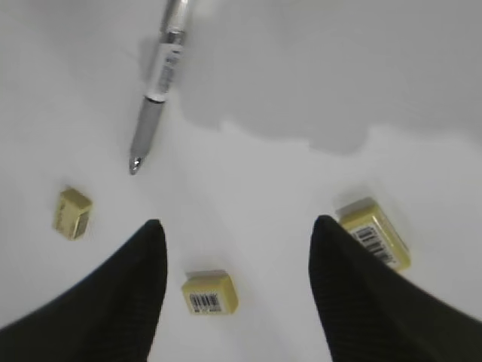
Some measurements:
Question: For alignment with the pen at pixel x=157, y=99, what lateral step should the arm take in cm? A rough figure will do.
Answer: left 5

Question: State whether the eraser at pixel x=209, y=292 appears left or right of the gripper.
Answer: left

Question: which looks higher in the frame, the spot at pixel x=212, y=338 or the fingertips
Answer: the fingertips

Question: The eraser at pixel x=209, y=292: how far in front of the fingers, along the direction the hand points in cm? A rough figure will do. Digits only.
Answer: 8

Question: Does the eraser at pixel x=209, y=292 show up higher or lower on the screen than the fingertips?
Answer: lower

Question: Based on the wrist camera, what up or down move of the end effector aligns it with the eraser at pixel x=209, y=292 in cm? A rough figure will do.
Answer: down 9

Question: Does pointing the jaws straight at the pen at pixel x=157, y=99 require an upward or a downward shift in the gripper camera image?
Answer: up

